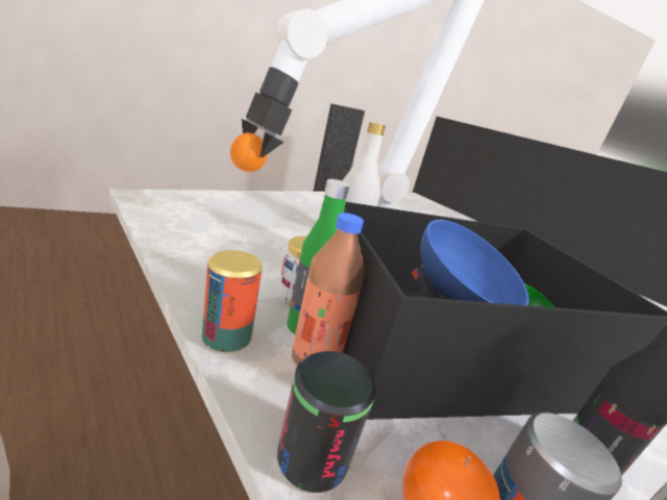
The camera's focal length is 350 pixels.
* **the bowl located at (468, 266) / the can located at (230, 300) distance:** 0.356 meters
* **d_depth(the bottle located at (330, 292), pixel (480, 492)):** 0.126 meters
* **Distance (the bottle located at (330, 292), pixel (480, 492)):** 0.229 meters
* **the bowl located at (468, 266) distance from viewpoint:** 0.545 meters
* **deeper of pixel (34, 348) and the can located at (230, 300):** Pixel (34, 348)
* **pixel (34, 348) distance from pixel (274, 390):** 1.603 meters
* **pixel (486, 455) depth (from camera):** 0.405 meters
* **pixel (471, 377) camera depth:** 0.419 meters
